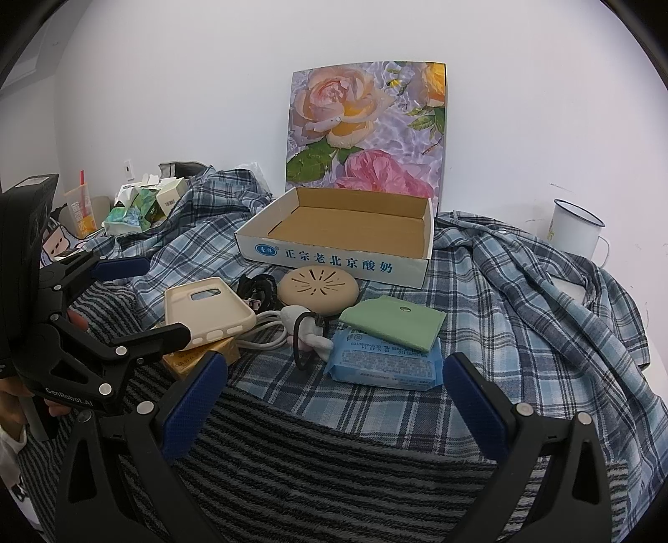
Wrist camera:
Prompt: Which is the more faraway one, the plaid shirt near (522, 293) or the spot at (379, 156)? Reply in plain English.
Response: Out of the plaid shirt near (522, 293) and the spot at (379, 156), the one further from the camera is the spot at (379, 156).

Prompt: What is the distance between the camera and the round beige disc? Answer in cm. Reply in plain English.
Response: The round beige disc appears at a camera distance of 24.8cm.

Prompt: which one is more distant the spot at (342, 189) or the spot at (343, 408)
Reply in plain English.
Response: Seen from the camera, of the spot at (342, 189) and the spot at (343, 408) the further one is the spot at (342, 189).

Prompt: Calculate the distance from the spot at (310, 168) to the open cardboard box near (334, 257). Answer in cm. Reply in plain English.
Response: The direct distance between the spot at (310, 168) and the open cardboard box near (334, 257) works out to 26.0cm.

